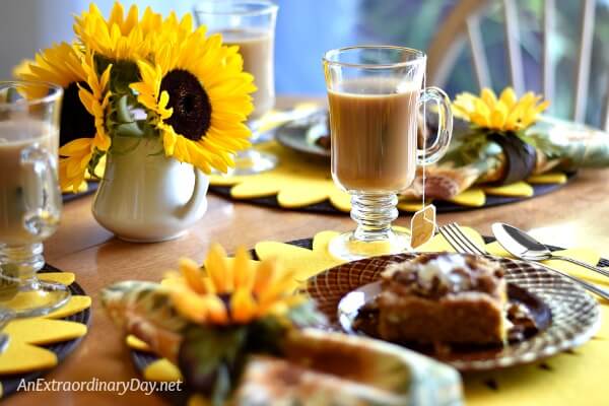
- Not the pixel distance, the real one: how far is the glass mug at table edge at (378, 139) from the slice of coffee cake at (444, 300)? [inches] Use a full sentence.
- Going straight from the glass mug at table edge at (378, 139) to the slice of coffee cake at (444, 300) covers 9.1 in.
- Which of the slice of coffee cake at (444, 300) and the white ceramic pitcher is at the front, depth-wise? Use a full sentence.
- Between the white ceramic pitcher and the slice of coffee cake at (444, 300), the nearer to the camera turns out to be the slice of coffee cake.
- Is it the case that point (327, 285) is closer to the camera than the yellow felt flower placemat at (326, 196)? (Y/N)
- Y
- what depth is point (381, 333) at
[inches] Use a full sentence.
- Point (381, 333) has a depth from the camera of 35.7 in.
